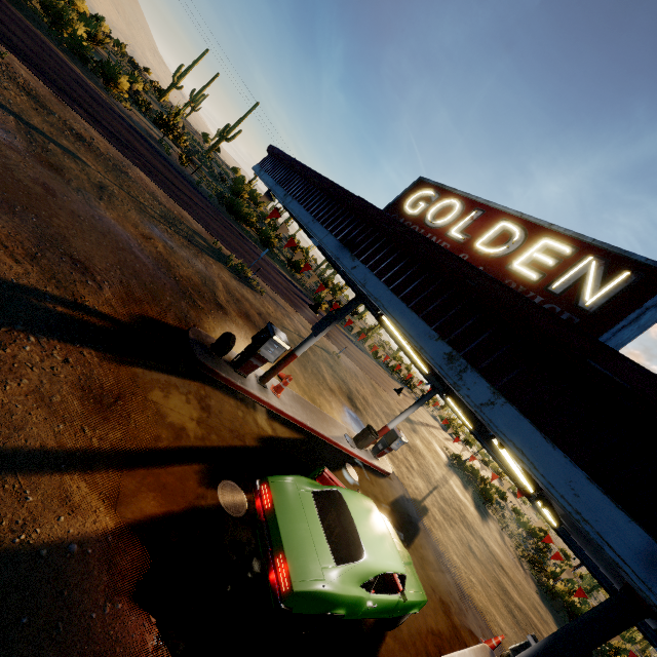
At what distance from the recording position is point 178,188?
59.9 feet

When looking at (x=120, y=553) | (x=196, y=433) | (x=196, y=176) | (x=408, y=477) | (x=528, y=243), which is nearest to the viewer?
(x=120, y=553)

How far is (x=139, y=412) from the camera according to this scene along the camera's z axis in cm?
549

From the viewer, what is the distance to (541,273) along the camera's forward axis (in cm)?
468

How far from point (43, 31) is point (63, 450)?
26508mm

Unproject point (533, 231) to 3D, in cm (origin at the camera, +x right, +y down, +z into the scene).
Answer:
(321, -152, 514)

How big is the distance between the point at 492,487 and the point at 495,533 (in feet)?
54.4

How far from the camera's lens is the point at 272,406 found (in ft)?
30.8

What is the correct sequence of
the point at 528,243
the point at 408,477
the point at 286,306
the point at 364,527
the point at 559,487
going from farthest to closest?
the point at 286,306, the point at 408,477, the point at 364,527, the point at 528,243, the point at 559,487

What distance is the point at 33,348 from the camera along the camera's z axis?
4609 millimetres

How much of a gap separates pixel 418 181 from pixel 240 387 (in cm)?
670

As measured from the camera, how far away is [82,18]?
31.7 metres

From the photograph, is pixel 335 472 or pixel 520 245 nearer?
pixel 520 245

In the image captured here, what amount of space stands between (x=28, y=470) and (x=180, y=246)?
10130 mm

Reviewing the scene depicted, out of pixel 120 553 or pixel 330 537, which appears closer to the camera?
pixel 120 553

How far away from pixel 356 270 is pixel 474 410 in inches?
80.9

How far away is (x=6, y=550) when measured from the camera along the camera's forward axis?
298cm

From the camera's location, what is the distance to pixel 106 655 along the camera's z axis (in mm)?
3068

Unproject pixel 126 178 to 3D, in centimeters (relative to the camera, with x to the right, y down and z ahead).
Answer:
(-772, -575, 1257)

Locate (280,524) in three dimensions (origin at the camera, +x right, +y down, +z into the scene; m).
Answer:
(-0.71, 2.93, 4.91)

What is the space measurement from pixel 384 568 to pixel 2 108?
548 inches

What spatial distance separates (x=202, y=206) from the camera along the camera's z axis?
20281mm
